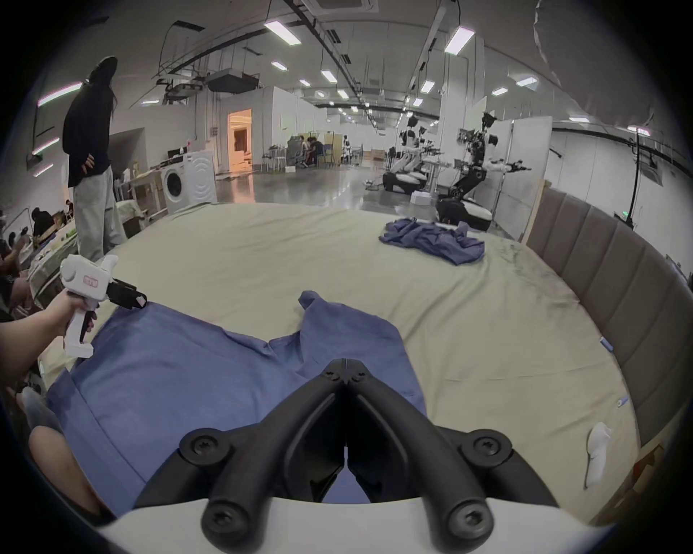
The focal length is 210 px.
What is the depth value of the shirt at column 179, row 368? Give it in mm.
226 mm, roughly.
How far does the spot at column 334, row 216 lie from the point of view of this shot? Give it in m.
0.82 m or so.
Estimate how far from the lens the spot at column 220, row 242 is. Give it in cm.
58 cm or so.
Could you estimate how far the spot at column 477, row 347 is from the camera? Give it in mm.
Maybe 311 mm.
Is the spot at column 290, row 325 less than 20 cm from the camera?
Nope
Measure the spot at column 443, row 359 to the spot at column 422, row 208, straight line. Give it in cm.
About 304 cm.
